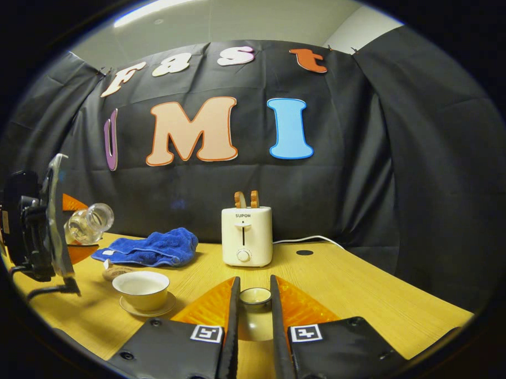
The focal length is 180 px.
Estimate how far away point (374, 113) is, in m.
0.624
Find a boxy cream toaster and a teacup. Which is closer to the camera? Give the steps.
Boxy cream toaster: pixel (246, 232), depth ≈ 43.8 cm
Teacup: pixel (142, 286), depth ≈ 20.3 cm
Compare the depths: 20.3 < 43.8
Closer to the camera: teacup
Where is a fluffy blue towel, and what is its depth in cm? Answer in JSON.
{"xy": [166, 248], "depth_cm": 43.5}
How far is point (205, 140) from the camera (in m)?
0.663
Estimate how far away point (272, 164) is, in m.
0.675
